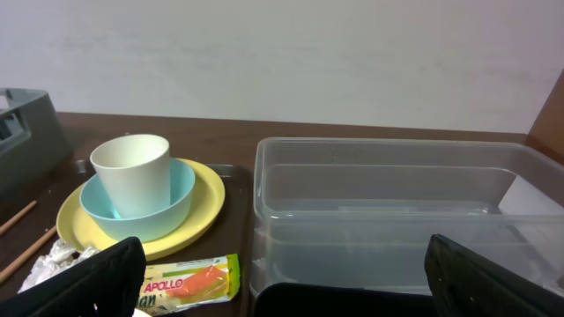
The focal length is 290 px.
Measuring distance in pixels from the image's bottom edge, which of the snack wrapper or the white cup is closer?
=> The snack wrapper
Would turning the camera to the left make the snack wrapper drift toward the edge of the frame?
=> No
From the camera's view, which way, left or right, would the white cup need to slide to meet the gripper?
=> Right
Which side of the frame, right or left, is free of the snack wrapper?
=> Right
